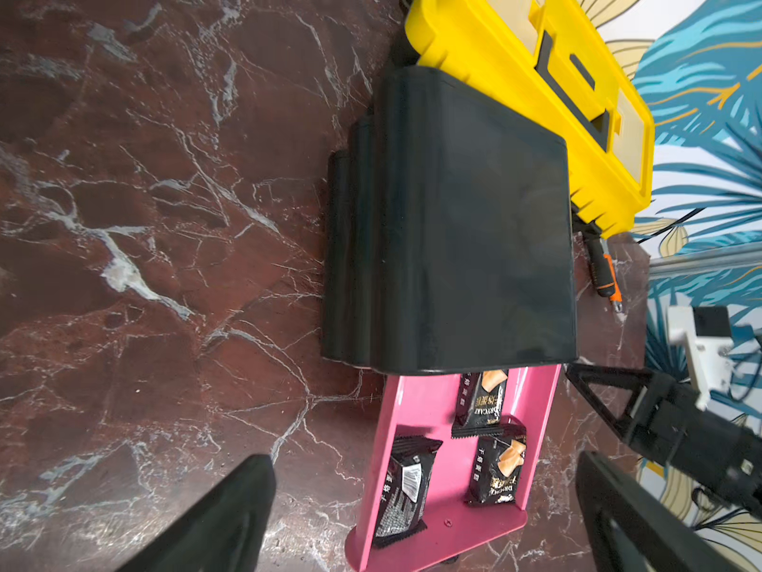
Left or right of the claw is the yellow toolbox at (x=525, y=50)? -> right
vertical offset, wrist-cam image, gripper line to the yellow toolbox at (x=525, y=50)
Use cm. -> up 13.5
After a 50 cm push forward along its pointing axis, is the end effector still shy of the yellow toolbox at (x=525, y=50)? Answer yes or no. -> no
